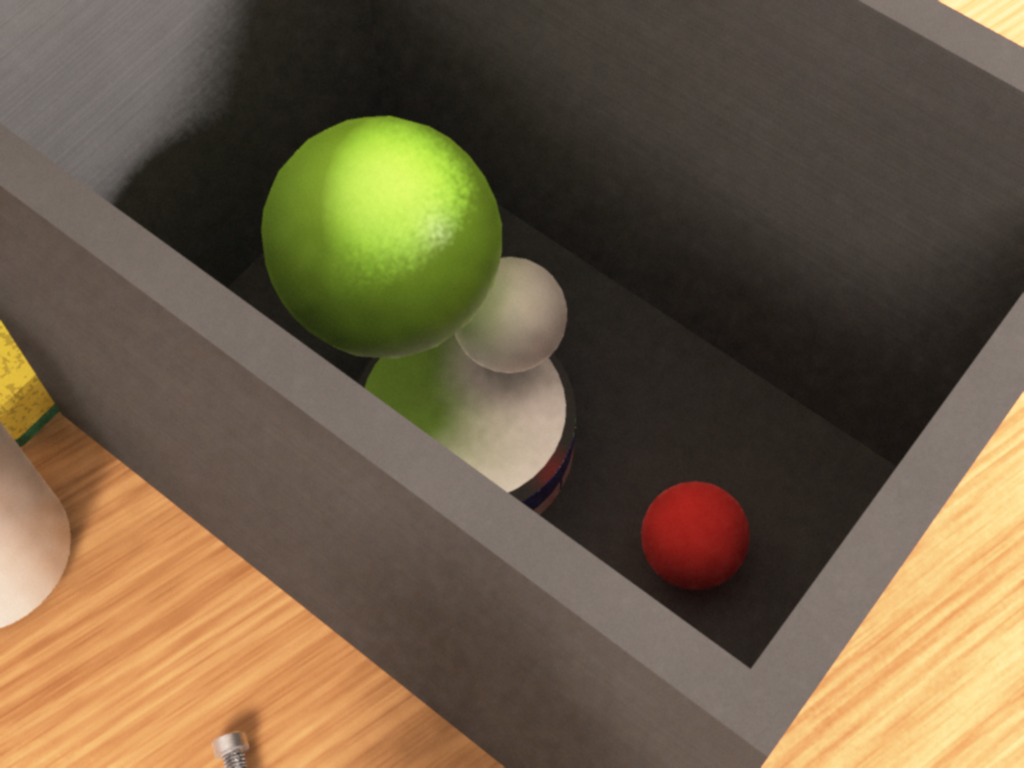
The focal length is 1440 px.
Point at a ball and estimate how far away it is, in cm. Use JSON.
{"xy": [695, 535], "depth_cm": 51.3}
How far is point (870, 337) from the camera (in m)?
0.512
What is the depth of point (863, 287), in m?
0.492
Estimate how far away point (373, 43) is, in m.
0.588
